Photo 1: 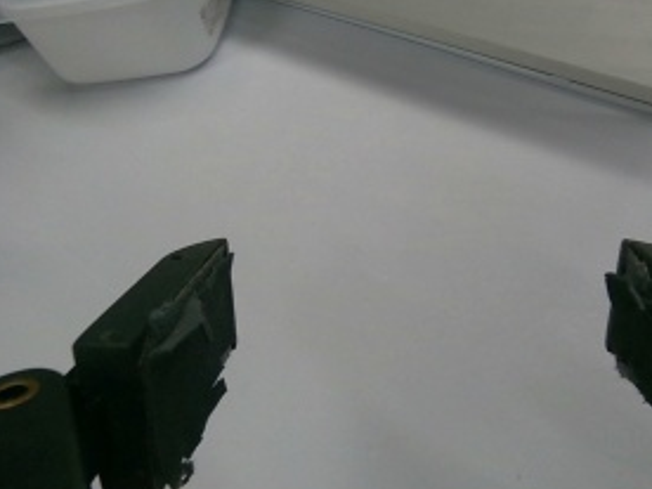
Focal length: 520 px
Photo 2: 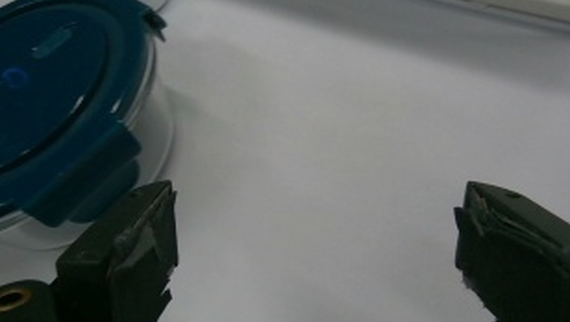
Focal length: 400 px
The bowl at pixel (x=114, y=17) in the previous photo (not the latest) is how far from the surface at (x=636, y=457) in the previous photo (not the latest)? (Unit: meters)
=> Close to 0.339 metres.
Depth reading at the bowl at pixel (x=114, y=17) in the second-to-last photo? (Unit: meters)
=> 0.310 metres or so.
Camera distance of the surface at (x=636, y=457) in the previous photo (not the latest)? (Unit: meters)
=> Its depth is about 0.163 metres.
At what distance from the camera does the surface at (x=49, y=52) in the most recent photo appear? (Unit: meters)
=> Somewhere near 0.195 metres.
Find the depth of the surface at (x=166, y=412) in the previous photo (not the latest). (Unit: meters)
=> I'd estimate 0.072 metres.
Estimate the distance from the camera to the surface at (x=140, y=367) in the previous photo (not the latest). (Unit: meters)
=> The depth is 0.067 metres.
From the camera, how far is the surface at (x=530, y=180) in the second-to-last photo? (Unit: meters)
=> 0.235 metres.
